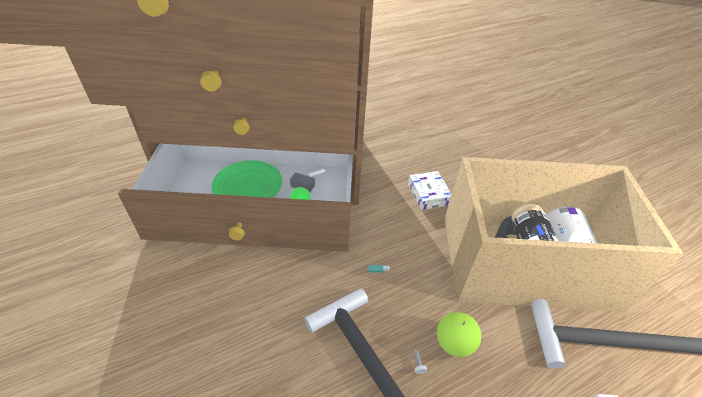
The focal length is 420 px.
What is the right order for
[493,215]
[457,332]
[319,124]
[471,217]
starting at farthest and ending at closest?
1. [493,215]
2. [319,124]
3. [471,217]
4. [457,332]

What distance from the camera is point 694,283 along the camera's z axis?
79.0cm

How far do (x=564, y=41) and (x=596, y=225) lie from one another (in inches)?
39.08

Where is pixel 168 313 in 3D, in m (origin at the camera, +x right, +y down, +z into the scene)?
(-0.310, 0.194, 0.705)

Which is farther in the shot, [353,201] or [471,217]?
[353,201]

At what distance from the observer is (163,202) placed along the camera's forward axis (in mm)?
720

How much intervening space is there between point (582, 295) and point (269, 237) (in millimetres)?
559

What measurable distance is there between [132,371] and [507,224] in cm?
69.9

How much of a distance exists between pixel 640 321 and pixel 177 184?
36.86 inches

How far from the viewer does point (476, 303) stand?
2.429ft

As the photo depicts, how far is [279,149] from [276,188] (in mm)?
113

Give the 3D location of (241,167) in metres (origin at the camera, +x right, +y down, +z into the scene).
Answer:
(-0.246, -0.070, 0.932)

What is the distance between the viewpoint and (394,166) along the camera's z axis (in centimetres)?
99.6

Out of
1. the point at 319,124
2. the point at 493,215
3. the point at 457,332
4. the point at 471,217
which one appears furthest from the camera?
the point at 493,215

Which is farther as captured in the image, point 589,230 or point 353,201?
point 353,201

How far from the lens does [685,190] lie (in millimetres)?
975

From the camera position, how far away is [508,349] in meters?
0.68

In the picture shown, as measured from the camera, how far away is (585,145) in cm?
108.6

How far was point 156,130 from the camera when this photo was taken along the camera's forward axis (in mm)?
768

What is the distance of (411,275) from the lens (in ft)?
2.55

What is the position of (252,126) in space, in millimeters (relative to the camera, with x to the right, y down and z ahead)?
(-179, -130, 753)

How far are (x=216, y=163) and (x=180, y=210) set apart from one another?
249 millimetres
